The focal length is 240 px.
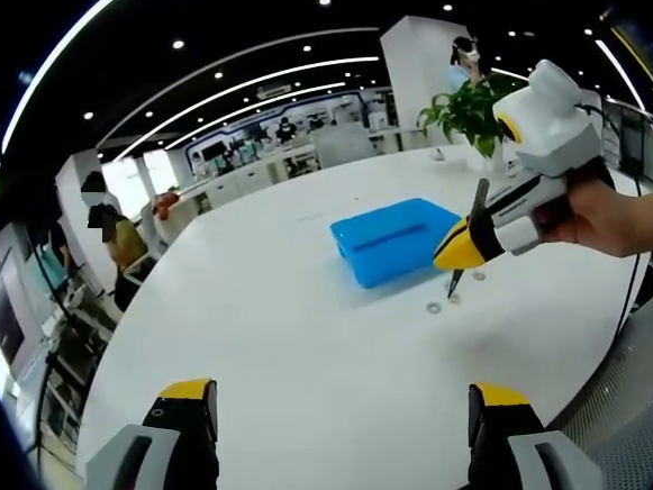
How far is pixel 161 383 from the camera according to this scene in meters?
0.228

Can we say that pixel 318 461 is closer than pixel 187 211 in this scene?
Yes

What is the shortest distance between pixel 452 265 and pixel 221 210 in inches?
38.46

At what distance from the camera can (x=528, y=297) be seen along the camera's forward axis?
0.654 ft

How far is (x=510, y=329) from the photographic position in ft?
0.579

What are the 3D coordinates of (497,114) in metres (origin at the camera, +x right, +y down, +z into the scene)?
(0.123, -0.103, 0.123)

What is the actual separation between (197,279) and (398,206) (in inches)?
17.05

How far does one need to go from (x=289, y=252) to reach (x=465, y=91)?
686mm

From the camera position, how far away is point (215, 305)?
0.357m

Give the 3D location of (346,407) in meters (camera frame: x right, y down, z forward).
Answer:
(0.015, 0.139, 0.169)

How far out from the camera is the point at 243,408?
18.7 cm

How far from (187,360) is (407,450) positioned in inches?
11.55

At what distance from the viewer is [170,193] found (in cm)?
261.8

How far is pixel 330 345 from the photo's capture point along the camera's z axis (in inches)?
9.26

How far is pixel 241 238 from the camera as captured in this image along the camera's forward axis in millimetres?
582

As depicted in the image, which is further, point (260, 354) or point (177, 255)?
point (177, 255)

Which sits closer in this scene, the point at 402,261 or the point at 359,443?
the point at 359,443

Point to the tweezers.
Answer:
(455, 283)
